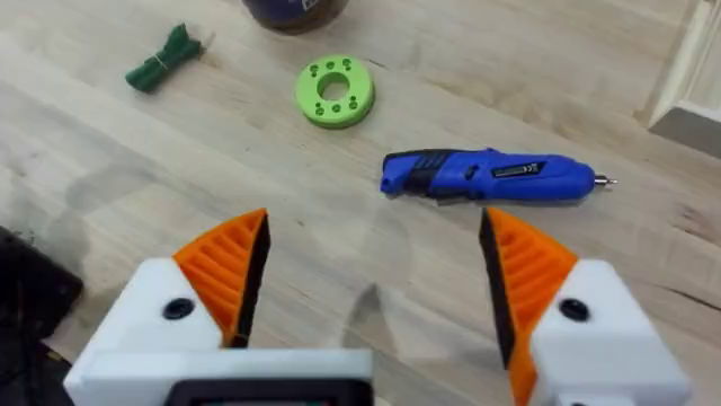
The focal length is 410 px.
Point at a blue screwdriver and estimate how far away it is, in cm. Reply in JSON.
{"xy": [436, 174], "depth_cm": 40.6}
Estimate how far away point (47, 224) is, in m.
0.481
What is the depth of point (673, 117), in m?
0.401
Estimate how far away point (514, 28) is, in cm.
48.7
